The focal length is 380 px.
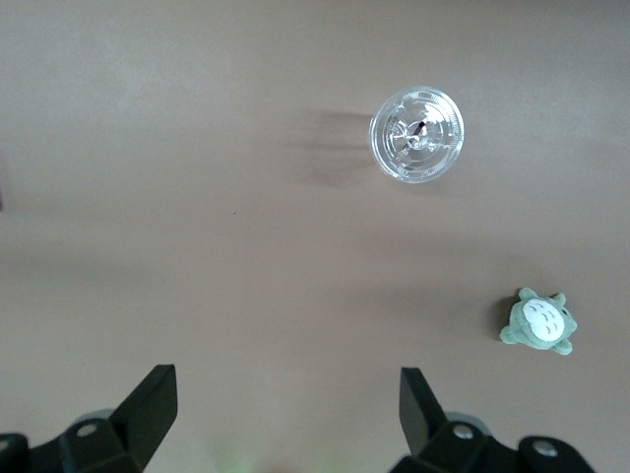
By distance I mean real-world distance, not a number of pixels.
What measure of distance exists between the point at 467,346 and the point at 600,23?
50.2 centimetres

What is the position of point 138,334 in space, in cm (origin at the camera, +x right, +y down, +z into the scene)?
(-28.0, 15.1, 59.3)

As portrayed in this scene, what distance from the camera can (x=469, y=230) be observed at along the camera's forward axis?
0.576 m

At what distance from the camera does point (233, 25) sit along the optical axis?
1.624 ft

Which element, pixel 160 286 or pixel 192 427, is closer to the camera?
pixel 160 286

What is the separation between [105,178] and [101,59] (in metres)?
0.157

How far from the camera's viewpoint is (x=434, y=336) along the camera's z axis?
61.6 centimetres

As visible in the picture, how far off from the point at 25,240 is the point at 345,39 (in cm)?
53.7

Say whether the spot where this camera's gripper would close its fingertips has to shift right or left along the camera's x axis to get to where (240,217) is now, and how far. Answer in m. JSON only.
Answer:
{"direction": "left", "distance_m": 0.101}

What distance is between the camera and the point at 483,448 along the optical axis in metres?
0.098

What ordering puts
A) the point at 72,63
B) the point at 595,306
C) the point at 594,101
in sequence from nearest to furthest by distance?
the point at 72,63 < the point at 594,101 < the point at 595,306

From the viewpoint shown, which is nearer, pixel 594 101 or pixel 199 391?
pixel 594 101

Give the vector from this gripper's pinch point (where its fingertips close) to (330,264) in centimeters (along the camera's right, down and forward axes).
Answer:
(3.0, -2.0, 41.5)

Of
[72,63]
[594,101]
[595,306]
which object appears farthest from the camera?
[595,306]

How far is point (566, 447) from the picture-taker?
9.5 cm

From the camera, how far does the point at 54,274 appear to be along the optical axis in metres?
0.564

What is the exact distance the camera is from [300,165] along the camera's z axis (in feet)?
1.776

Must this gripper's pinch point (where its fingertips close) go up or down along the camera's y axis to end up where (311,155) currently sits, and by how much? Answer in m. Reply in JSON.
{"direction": "up", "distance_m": 0.177}

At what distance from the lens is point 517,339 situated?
589 mm

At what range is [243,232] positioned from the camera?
56.1cm

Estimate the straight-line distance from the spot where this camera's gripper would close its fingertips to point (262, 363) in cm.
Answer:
47.9

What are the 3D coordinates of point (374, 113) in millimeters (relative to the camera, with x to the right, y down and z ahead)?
(79, -173, 530)

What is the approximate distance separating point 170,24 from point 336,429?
66.5 centimetres

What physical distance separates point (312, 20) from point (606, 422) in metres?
0.823

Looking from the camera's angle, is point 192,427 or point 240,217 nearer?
point 240,217

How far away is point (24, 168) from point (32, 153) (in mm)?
27

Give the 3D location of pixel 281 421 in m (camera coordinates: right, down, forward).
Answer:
(-0.062, 0.310, 0.642)
